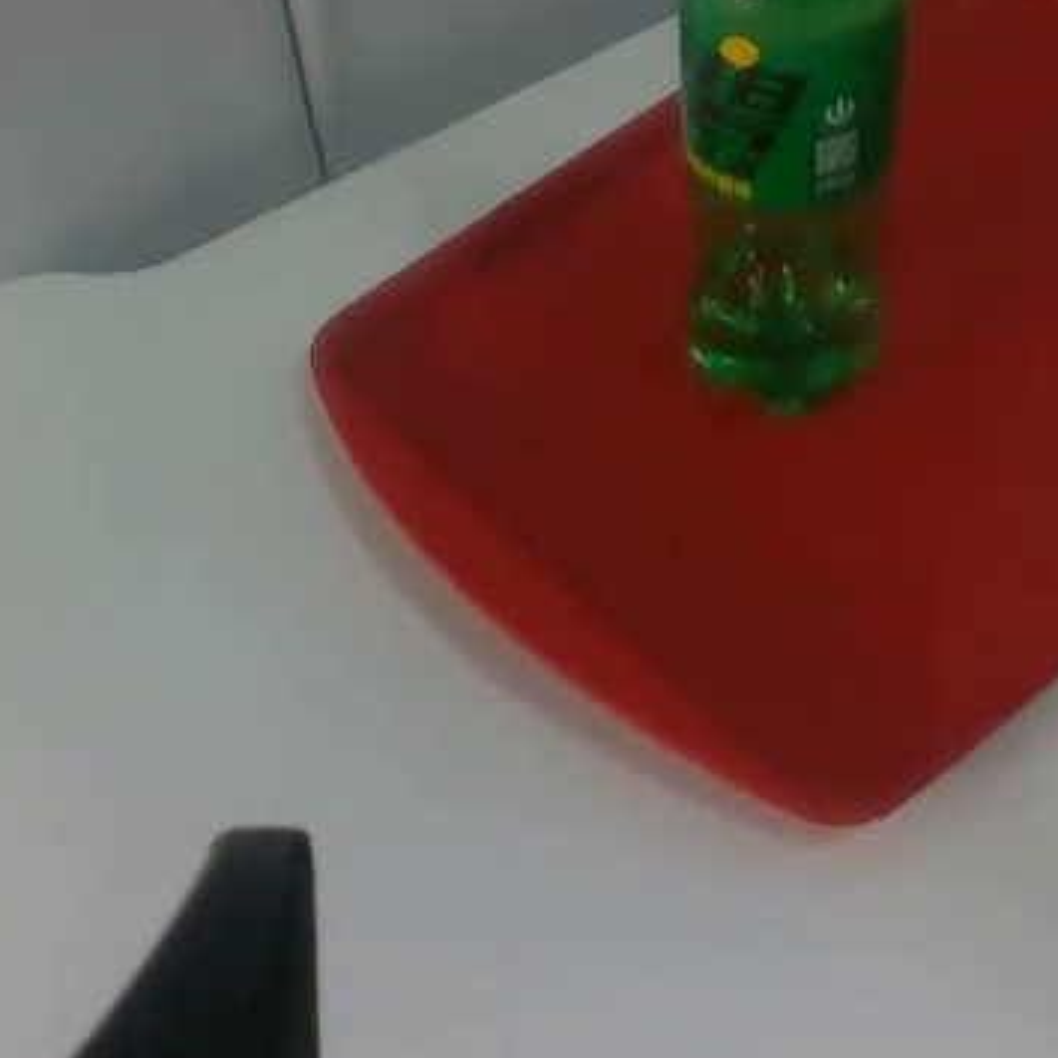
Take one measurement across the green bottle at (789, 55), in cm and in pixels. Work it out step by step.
Physical size ≈ 5.7 cm
Endpoints: (682, 55), (901, 55)
Apparent size = 901 - 682 = 219 px
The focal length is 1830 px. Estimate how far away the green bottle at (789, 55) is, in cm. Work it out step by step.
Distance = focal length × physical size / apparent size = 1830 × 5.7 / 219 = 47.6 cm
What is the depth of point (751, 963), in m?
0.483
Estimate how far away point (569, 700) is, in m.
0.544
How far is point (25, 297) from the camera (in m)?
0.695
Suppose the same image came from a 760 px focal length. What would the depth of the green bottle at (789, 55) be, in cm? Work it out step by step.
Distance = focal length × physical size / apparent size = 760 × 5.7 / 219 = 19.8 cm
